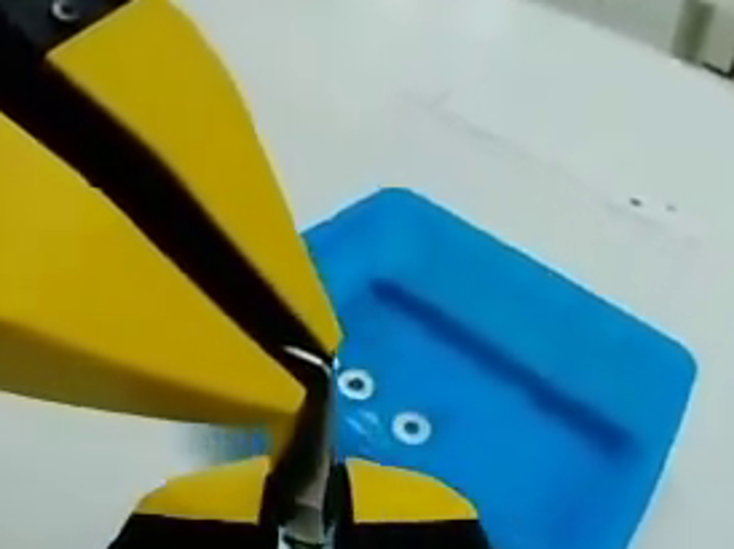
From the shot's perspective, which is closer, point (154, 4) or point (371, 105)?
point (154, 4)

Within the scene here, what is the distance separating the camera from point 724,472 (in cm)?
22.9

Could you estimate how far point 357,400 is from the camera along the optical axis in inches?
9.48

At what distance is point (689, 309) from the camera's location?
32.0cm

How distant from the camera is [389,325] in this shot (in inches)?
10.90

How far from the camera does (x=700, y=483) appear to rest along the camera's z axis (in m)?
0.225

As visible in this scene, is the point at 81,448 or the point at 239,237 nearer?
the point at 239,237

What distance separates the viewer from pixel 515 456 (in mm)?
229

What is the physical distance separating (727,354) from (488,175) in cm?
21.6

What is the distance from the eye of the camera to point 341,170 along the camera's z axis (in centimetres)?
38.4

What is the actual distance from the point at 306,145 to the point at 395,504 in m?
0.345

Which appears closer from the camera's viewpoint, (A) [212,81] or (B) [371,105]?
(A) [212,81]

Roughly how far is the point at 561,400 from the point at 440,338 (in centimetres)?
6.7

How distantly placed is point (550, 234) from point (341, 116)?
195 mm

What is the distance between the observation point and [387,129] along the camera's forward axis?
44.0cm

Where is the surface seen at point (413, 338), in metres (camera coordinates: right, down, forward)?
(0.023, 0.032, 0.273)

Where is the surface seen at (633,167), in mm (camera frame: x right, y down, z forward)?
(240, -86, 458)

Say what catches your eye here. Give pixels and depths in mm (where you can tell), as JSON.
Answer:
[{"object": "thin metal tweezers", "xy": [301, 443]}, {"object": "blue container", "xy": [510, 386], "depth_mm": 257}]
